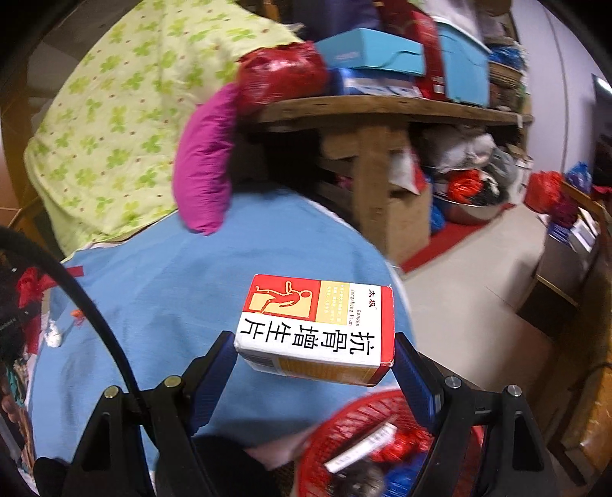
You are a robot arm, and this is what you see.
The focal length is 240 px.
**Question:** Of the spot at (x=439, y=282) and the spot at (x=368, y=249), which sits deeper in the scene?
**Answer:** The spot at (x=439, y=282).

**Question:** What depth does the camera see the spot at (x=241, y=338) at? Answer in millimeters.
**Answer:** 105 millimetres.

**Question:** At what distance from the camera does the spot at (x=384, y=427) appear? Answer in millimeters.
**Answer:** 257 millimetres.

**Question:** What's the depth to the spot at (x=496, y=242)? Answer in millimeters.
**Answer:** 920 millimetres.

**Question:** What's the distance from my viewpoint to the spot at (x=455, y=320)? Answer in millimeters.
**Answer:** 685 millimetres.

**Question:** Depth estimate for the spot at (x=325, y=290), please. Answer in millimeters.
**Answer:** 118 millimetres.

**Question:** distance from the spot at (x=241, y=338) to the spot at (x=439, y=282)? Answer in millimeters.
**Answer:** 904 millimetres.

